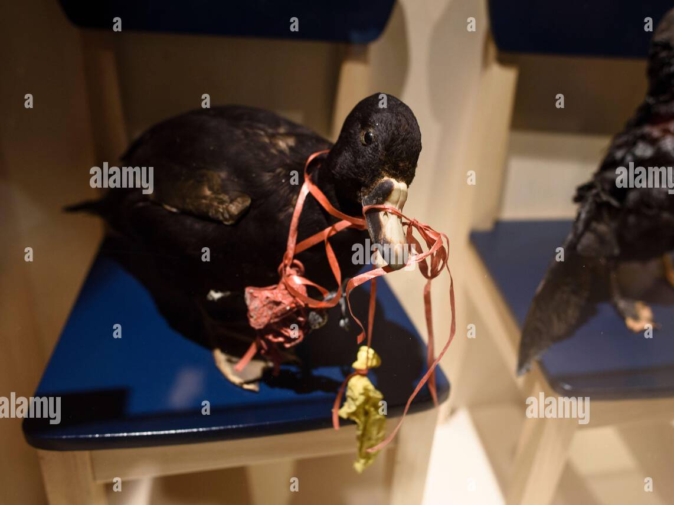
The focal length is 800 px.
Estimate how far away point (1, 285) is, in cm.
74.1
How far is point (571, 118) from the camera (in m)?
1.068
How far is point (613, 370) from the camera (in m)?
0.822
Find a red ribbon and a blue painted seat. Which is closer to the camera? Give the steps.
Red ribbon: pixel (301, 300), depth ~ 66.4 cm
Blue painted seat: pixel (186, 375), depth ~ 73.8 cm
Comparison: 66.4 < 73.8
Closer to the camera: red ribbon
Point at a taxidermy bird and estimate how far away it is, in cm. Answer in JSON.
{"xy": [252, 210], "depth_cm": 69.0}
